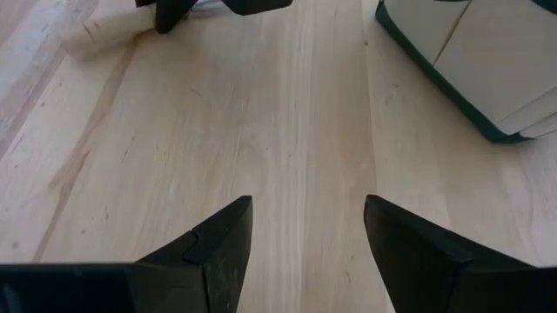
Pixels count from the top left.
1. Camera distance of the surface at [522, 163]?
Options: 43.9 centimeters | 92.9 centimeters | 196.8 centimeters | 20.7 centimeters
20.7 centimeters
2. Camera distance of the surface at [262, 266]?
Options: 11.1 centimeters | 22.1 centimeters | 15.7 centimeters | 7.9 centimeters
15.7 centimeters
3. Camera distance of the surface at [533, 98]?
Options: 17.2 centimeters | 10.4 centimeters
17.2 centimeters
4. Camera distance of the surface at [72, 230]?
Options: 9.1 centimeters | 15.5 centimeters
15.5 centimeters
